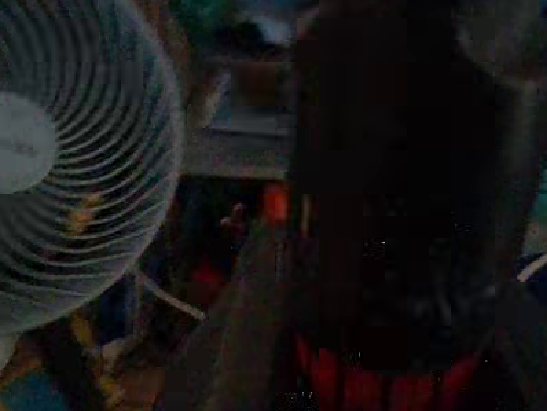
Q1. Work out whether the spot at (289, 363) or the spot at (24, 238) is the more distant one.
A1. spot at (24, 238)

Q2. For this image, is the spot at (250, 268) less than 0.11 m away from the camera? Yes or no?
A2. Yes

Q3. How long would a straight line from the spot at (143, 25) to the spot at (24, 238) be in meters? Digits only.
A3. 0.158

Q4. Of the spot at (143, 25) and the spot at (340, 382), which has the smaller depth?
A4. spot at (340, 382)

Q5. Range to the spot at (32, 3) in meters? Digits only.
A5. 0.343

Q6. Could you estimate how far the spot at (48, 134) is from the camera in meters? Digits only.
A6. 0.350

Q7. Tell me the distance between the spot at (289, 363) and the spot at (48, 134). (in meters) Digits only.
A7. 0.325

